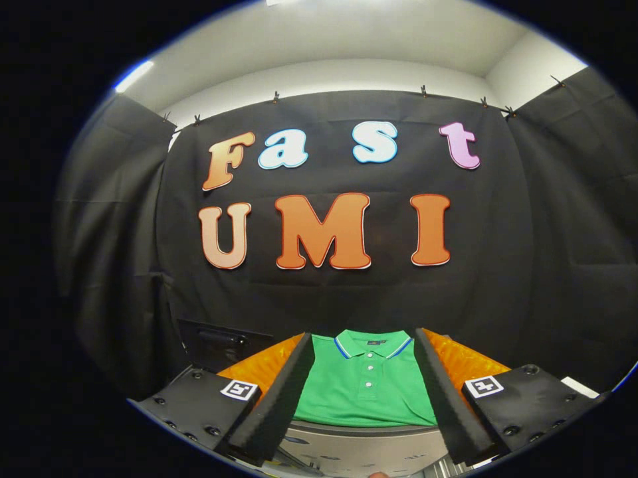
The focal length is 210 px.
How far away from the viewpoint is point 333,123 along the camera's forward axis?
2.798 feet

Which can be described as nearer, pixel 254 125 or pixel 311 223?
pixel 311 223

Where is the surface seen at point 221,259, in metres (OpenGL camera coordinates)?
(-0.456, -0.101, -0.912)

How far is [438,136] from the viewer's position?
746 mm

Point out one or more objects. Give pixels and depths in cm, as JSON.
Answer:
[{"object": "folded green polo shirt", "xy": [365, 388], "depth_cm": 24.8}]

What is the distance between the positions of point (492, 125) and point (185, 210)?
1.715 metres

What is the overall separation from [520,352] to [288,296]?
122.7 centimetres

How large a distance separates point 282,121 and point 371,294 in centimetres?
101.3

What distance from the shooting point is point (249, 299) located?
0.879 m

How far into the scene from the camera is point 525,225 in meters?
0.626

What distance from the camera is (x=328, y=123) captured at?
2.817ft

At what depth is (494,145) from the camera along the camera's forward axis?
2.231 ft

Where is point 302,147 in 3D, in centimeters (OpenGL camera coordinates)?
(-9.4, 46.0, -86.9)

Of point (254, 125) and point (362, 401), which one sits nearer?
point (362, 401)

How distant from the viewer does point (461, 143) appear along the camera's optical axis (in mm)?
719

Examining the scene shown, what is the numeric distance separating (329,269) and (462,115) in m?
1.098

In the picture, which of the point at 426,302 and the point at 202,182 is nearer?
the point at 426,302

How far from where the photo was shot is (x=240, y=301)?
35.08 inches
